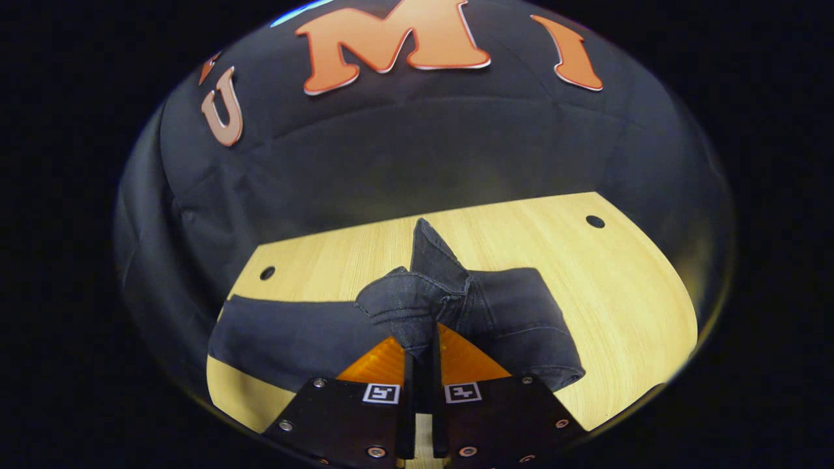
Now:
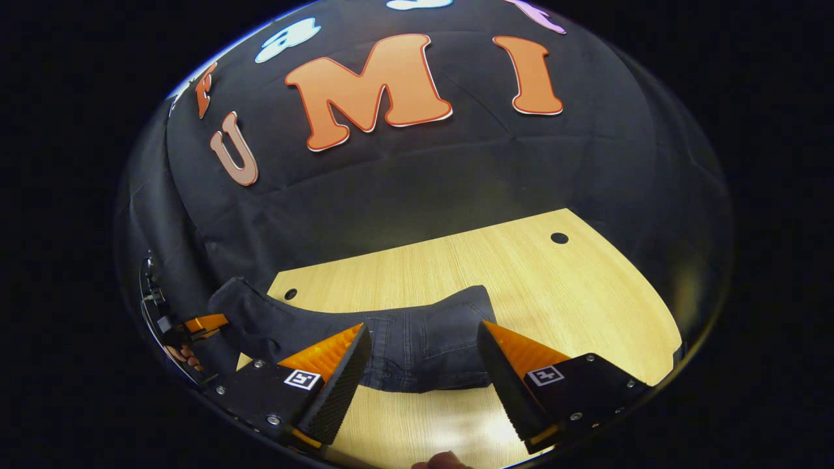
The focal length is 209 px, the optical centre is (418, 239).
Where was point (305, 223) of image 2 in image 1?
[290, 185]
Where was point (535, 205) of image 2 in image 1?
[565, 182]
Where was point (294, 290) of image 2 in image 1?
[272, 269]
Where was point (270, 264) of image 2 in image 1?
[249, 237]
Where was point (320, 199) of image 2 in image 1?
[312, 153]
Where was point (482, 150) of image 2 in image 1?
[518, 109]
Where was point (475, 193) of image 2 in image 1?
[505, 158]
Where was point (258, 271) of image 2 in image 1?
[236, 247]
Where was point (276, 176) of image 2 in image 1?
[262, 128]
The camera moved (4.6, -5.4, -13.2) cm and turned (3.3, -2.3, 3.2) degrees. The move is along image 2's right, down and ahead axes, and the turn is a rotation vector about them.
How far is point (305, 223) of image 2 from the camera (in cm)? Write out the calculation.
Match in image 1: (290, 185)
Lens distortion: too large to triangulate
Depth ≈ 60.0 cm
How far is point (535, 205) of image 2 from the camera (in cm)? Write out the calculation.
Match in image 1: (565, 182)
Lens distortion: too large to triangulate
Depth ≈ 58.3 cm
